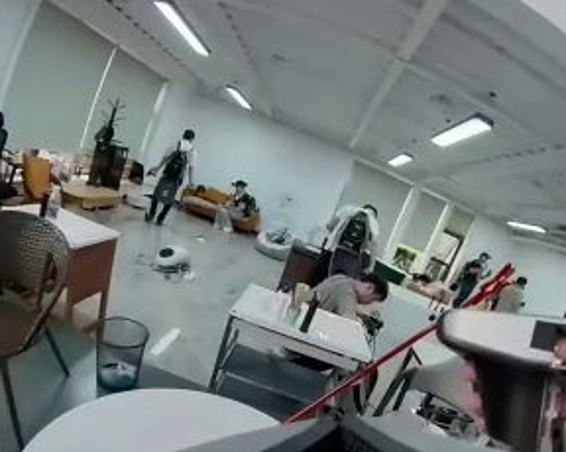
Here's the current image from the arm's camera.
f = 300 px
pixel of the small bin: (120,352)
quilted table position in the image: quilted table not visible
